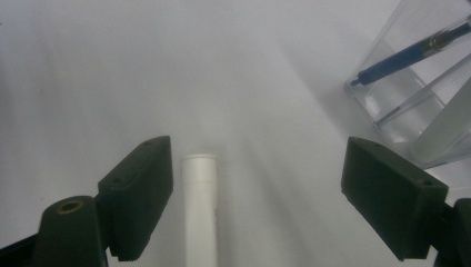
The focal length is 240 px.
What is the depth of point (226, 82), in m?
0.206
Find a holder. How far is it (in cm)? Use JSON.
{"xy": [410, 105], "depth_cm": 17.9}
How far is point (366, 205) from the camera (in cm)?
8.2
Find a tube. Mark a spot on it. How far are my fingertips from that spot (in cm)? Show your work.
Where the fingertips would meet: pixel (254, 147), depth ≈ 11.2 cm
Tube: pixel (200, 211), depth ≈ 15.2 cm
Forward = object depth - fingertip depth = 15.2 - 11.2 = 4.0 cm
Right of the fingertips ≈ -3.1 cm
Down from the fingertips ≈ 4.3 cm
Straight-line distance = √(forward² + right² + down²) = √(4.0² + (-3.1)² + 4.3²) = 6.6 cm
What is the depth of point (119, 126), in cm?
19.8
